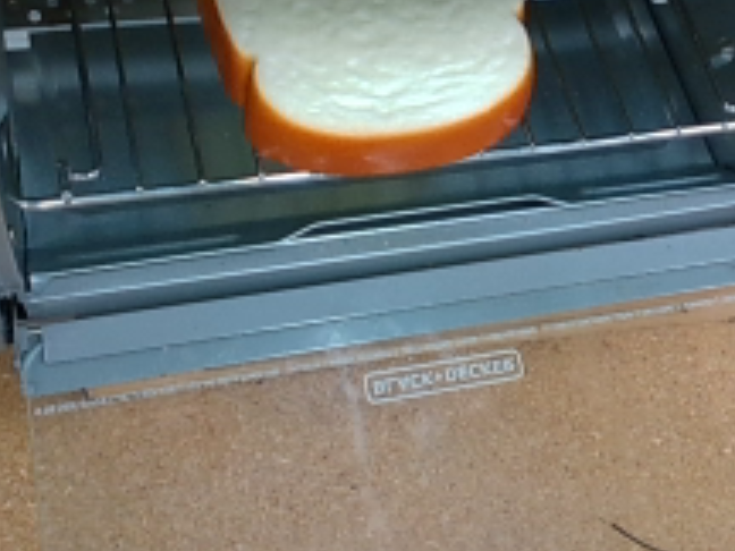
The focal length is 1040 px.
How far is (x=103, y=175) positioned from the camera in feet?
1.05

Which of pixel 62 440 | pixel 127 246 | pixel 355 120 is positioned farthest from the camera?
pixel 62 440

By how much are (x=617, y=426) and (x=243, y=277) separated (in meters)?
0.19

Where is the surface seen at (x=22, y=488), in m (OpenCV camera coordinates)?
(-0.128, 0.079, 0.395)

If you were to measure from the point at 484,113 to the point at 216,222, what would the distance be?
0.11 metres

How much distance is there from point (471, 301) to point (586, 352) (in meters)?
0.10

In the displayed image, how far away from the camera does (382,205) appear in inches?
14.92

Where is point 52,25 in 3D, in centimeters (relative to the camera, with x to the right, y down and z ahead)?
(-11.1, -8.9, 37.3)

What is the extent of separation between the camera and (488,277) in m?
0.39

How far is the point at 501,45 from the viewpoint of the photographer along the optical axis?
1.069 feet

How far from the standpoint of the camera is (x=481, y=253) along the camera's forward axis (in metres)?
0.38

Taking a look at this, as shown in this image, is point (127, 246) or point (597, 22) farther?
point (597, 22)

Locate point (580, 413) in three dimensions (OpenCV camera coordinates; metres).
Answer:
(0.091, 0.059, 0.446)

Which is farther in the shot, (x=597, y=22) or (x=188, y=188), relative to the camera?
(x=597, y=22)

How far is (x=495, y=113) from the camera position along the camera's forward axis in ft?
1.05

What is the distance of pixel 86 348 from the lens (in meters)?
0.35

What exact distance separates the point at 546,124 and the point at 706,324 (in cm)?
13.9

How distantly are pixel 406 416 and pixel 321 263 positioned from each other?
9.9 cm

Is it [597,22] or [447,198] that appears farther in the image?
[597,22]

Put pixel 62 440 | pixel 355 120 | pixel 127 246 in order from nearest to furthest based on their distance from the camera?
pixel 355 120, pixel 127 246, pixel 62 440

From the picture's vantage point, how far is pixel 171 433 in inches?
16.26

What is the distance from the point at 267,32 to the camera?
314mm

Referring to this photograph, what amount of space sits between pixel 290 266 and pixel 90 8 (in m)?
0.12
